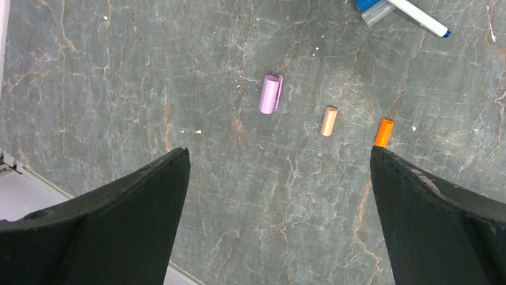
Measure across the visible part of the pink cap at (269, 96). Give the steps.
Actual span ≈ 4.2 cm
Endpoints: (266, 113), (274, 76)
Span in pixels = √((274 - 266)² + (113 - 76)²) = 38 px
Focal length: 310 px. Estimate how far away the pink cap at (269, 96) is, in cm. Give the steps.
Distance from the camera = focal length × actual span / span in pixels = 310 × 4.2 / 38 = 34.3 cm
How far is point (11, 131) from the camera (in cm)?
49.6
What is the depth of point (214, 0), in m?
0.34
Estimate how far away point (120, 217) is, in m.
0.09
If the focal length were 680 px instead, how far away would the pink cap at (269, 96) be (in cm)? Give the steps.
Distance from the camera = focal length × actual span / span in pixels = 680 × 4.2 / 38 = 75.2 cm
